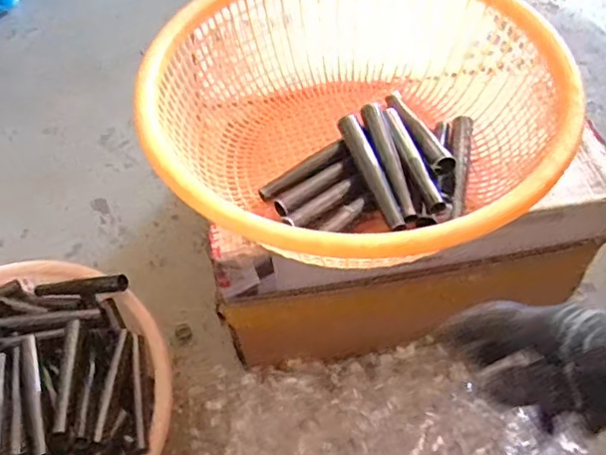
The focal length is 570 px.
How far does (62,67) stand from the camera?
46.63 inches

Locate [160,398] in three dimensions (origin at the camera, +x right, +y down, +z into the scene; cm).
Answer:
(-16.7, 20.2, 67.1)

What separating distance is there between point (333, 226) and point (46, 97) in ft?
2.703

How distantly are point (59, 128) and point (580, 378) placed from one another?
40.35 inches

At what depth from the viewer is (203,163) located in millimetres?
614

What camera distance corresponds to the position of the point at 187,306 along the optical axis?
871 mm

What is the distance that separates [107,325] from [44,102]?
0.613m

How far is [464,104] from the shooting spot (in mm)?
652

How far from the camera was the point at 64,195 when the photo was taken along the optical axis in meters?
1.003

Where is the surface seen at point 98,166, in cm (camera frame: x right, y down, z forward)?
(-37.0, -11.1, 102.8)

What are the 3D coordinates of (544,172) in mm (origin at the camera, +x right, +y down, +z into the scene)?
(190, -43, 447)

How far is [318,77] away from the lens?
0.720 meters

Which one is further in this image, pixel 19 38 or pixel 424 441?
pixel 19 38

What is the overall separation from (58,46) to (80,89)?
0.169 meters

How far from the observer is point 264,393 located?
2.447 feet

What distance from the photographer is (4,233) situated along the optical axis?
965 millimetres

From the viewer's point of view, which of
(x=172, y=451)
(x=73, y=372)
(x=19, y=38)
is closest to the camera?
(x=73, y=372)

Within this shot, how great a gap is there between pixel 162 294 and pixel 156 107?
416mm

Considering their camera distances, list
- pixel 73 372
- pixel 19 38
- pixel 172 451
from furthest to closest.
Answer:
pixel 19 38 → pixel 172 451 → pixel 73 372

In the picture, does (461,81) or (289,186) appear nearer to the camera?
(289,186)

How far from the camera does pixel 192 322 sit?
855 millimetres

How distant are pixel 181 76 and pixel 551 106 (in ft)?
1.208

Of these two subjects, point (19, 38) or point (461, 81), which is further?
point (19, 38)
